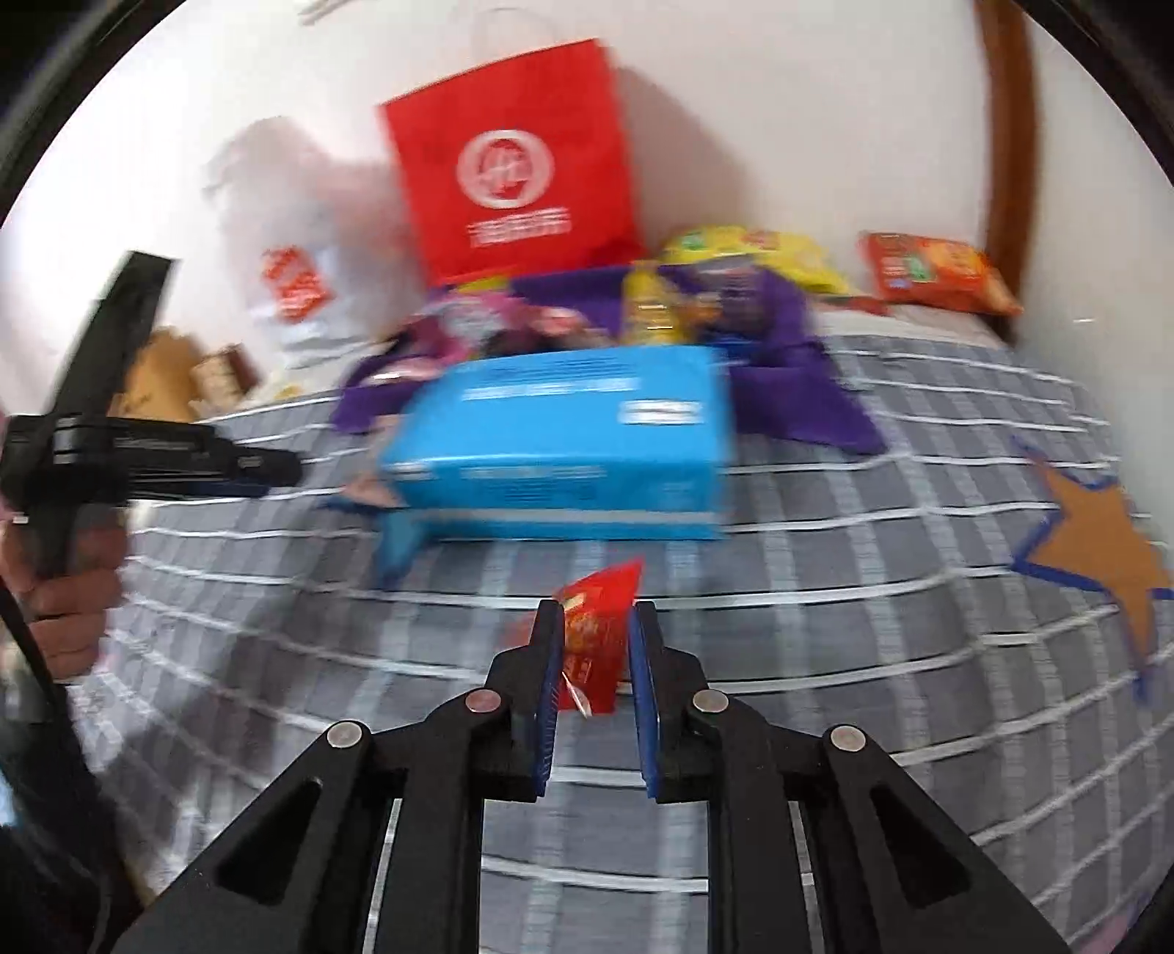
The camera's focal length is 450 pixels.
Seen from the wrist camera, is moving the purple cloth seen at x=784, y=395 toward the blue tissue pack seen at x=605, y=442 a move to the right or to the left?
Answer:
left
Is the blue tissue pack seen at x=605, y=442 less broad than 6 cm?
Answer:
nope
